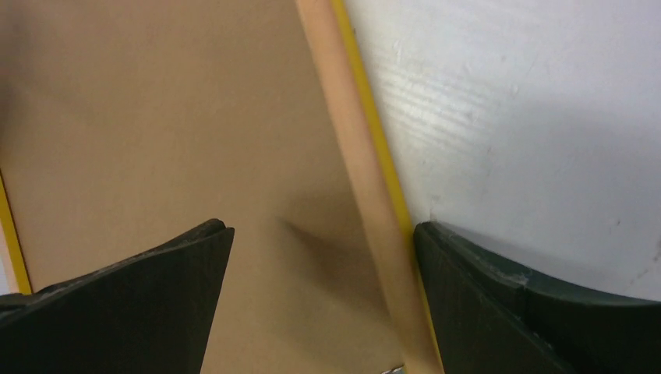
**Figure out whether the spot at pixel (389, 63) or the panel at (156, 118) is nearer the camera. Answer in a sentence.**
Checking the panel at (156, 118) against the spot at pixel (389, 63), the one with less depth is the spot at pixel (389, 63).

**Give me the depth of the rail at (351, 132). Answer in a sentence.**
The distance from the camera to the rail at (351, 132) is 14.9 centimeters.

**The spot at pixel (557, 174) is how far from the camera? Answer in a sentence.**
The spot at pixel (557, 174) has a depth from the camera of 12.7 centimeters.

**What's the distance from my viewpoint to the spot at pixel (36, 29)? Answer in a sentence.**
Along the camera's viewing axis, the spot at pixel (36, 29) is 25.5 centimeters out.

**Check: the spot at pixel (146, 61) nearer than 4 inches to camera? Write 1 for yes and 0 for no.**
0

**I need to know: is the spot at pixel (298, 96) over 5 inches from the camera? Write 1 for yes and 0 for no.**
1

